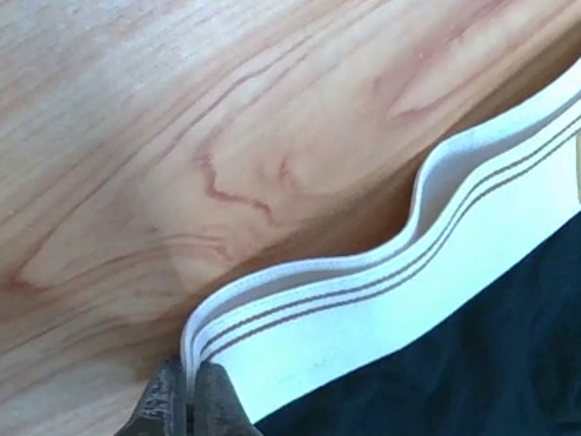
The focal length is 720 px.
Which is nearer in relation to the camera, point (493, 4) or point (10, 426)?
point (10, 426)

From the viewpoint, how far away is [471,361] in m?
0.210

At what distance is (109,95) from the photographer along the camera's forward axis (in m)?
0.120

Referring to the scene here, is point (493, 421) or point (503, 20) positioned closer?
point (503, 20)

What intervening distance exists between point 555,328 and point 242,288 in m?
0.120

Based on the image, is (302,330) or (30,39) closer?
(30,39)

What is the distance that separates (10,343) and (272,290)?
0.055 m

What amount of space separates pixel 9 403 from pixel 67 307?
0.076ft

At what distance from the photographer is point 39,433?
0.138m

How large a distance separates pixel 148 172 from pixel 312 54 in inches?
1.50

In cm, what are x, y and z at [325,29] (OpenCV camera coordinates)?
(0.6, -3.5, 14.0)

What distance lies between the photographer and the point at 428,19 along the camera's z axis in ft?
0.504

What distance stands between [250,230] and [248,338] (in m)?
0.024

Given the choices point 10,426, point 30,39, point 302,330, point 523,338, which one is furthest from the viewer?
point 523,338

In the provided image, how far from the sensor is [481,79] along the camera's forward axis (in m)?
0.169

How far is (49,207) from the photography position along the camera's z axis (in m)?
0.121

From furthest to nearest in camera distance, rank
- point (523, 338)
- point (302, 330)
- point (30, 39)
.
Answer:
point (523, 338) → point (302, 330) → point (30, 39)

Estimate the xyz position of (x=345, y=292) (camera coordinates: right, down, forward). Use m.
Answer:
(0.012, 0.017, 0.161)

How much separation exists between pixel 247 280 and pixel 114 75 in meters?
0.053

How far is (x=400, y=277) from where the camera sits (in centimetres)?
16.8

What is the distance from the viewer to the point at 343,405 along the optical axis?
18.7cm

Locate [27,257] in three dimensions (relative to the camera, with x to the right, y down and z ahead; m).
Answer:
(-0.046, 0.007, 0.122)

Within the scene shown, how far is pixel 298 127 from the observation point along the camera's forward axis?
14.5cm
